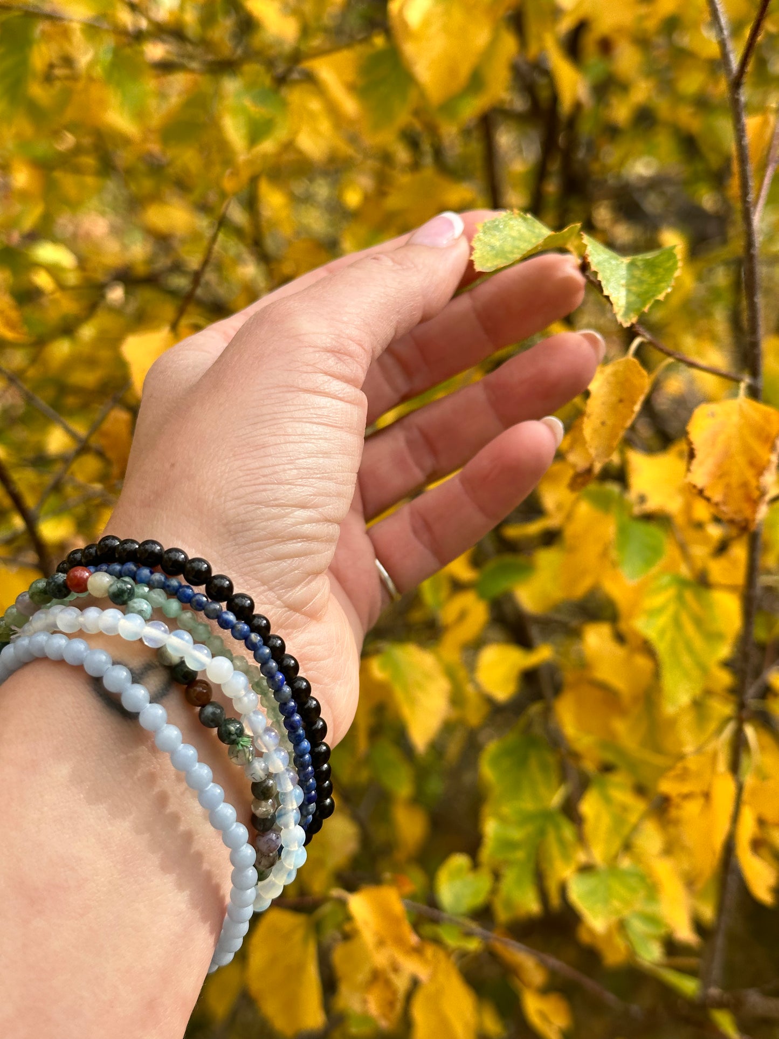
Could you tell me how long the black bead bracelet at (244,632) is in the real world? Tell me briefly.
About 6.2 cm.
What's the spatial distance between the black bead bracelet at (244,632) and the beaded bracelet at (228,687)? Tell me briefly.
About 1.0 cm apart.
